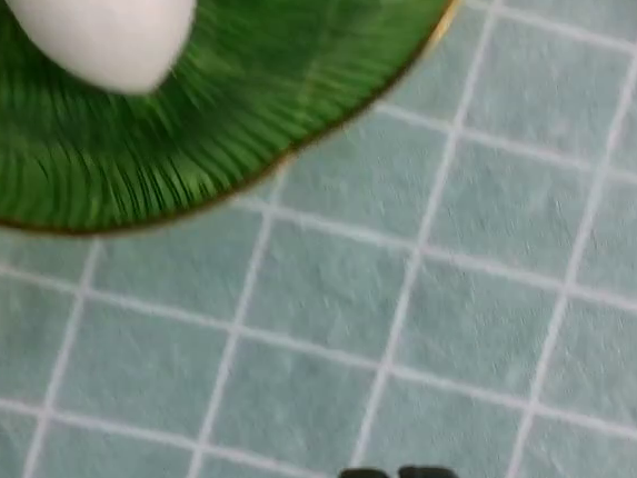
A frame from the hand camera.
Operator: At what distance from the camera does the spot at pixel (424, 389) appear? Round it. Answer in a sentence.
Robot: In camera coordinates, the spot at pixel (424, 389) has a depth of 12 in.
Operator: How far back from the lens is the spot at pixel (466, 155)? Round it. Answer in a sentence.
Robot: The distance between the lens and the spot at pixel (466, 155) is 12 in.
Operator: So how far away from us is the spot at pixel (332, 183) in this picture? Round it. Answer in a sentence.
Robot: The spot at pixel (332, 183) appears at a camera distance of 12 in.
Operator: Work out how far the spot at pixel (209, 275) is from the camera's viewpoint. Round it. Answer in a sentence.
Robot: The depth of the spot at pixel (209, 275) is 12 in.
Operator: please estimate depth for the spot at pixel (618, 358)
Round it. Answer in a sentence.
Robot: The camera sees the spot at pixel (618, 358) at a depth of 12 in.
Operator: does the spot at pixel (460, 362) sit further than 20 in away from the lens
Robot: No
